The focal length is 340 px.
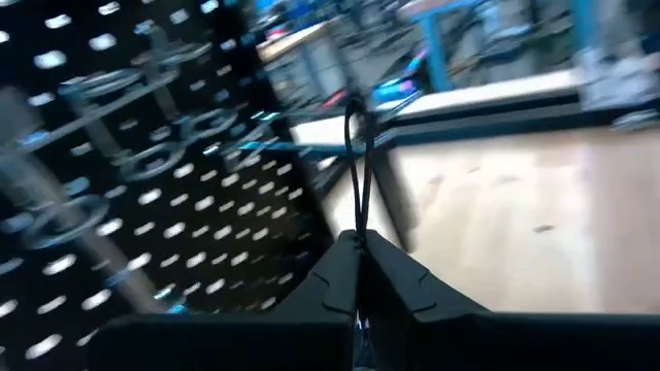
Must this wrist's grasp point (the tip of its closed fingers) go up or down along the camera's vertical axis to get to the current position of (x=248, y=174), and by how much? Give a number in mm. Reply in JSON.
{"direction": "up", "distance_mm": 29}

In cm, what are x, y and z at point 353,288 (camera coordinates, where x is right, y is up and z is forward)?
(0.4, -2.0, 6.8)

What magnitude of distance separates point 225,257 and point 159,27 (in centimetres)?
14.2

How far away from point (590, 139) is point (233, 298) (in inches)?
14.62

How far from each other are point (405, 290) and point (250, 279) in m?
0.20

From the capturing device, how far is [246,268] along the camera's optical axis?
0.24 m

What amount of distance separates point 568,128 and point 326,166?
299mm

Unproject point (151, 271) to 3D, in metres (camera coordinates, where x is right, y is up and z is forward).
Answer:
(-0.099, -0.045, 0.181)

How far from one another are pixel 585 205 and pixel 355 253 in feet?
0.90

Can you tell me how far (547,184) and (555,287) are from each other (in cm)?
11.9

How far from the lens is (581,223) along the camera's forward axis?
25.9 cm

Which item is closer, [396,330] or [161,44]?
[396,330]

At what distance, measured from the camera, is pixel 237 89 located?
21.8cm

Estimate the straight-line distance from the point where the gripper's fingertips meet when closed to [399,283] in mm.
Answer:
40

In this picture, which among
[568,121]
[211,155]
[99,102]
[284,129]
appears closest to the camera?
[99,102]

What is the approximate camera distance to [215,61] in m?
0.20

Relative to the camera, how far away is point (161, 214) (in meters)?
0.18

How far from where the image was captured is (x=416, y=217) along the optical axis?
0.34 meters

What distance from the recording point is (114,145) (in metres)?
0.16

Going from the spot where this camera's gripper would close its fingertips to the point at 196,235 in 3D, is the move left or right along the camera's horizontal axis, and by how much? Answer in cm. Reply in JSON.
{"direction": "left", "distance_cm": 9.3}

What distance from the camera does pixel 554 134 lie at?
0.37 metres

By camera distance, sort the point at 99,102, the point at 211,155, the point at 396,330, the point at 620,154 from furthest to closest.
the point at 620,154 > the point at 211,155 > the point at 99,102 > the point at 396,330

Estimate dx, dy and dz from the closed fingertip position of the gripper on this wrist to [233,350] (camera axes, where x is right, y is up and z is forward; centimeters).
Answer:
(-2.1, 0.2, -7.4)

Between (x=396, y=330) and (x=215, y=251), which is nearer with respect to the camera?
(x=396, y=330)

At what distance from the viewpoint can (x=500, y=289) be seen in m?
0.24

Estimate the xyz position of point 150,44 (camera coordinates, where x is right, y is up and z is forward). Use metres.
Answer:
(-0.096, 0.076, 0.175)

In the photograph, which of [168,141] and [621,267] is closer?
[168,141]
